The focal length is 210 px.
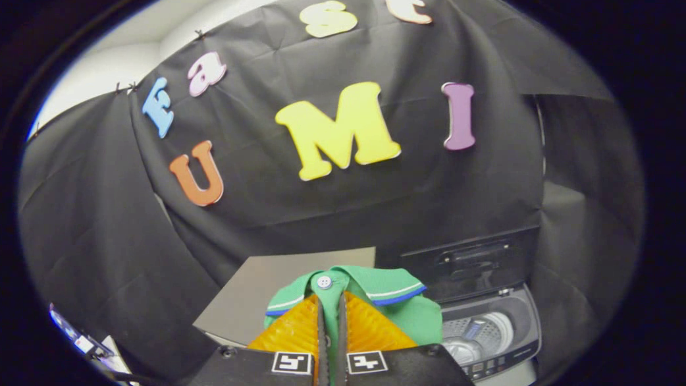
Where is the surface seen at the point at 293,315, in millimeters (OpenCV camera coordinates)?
(-28, 80, 100)

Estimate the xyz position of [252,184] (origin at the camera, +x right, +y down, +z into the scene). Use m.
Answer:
(-0.350, -0.042, 0.774)

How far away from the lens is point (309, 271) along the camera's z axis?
440mm

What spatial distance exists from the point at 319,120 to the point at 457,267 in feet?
2.05

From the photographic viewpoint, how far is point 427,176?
2.445 ft

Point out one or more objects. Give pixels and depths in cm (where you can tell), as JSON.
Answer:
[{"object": "green polo shirt", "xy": [391, 300], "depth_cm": 11.6}, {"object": "grey table", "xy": [249, 294], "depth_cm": 39.2}, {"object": "white button", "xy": [324, 281]}, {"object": "washing machine", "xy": [490, 340]}]

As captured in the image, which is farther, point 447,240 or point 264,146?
point 447,240

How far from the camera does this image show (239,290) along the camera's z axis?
1.348 feet

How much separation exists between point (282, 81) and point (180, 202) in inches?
31.49

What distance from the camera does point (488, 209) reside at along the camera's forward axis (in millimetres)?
769

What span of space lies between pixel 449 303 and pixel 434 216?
0.43 metres

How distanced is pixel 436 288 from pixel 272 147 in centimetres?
72.2

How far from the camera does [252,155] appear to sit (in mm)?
724

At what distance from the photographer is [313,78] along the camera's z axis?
601 millimetres

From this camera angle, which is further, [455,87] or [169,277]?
[169,277]

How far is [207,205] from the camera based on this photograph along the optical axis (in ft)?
2.73

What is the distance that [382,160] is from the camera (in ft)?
2.35

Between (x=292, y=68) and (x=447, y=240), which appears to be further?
(x=447, y=240)
